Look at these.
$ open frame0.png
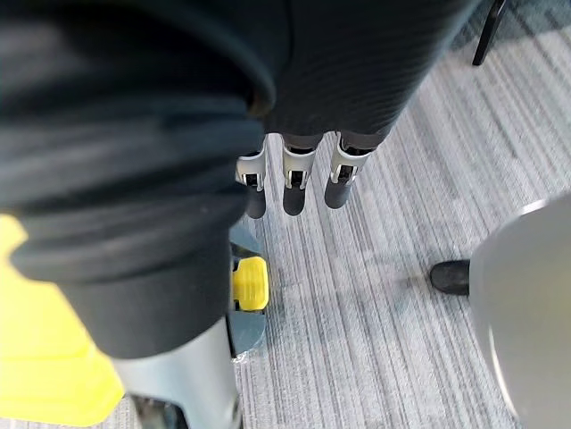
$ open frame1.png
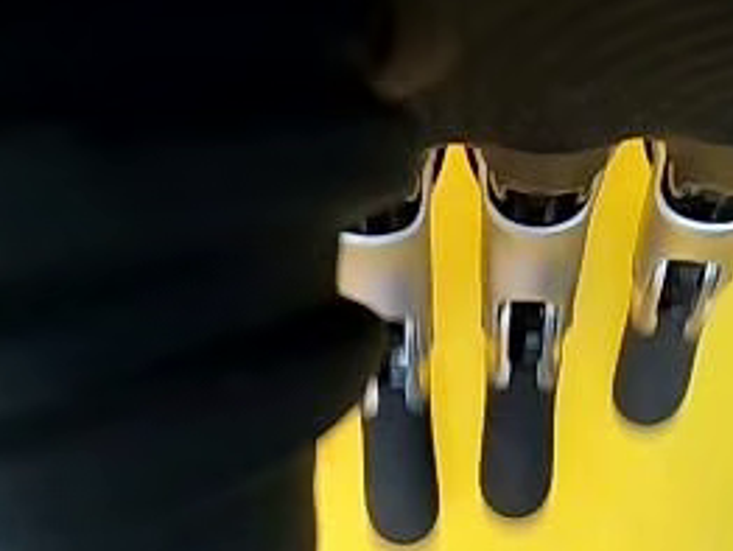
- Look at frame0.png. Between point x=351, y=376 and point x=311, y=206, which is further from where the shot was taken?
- Looks like point x=311, y=206.
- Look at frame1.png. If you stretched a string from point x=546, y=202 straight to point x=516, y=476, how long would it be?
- 6.2 centimeters or so.
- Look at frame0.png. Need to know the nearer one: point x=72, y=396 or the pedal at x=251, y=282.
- I'd say point x=72, y=396.
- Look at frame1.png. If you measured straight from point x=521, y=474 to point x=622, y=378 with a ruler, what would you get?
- The distance is about 2.6 centimeters.
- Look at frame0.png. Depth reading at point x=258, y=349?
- The depth is 59.3 centimeters.
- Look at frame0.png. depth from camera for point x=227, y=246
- Point x=227, y=246 sits about 6.5 centimeters away.
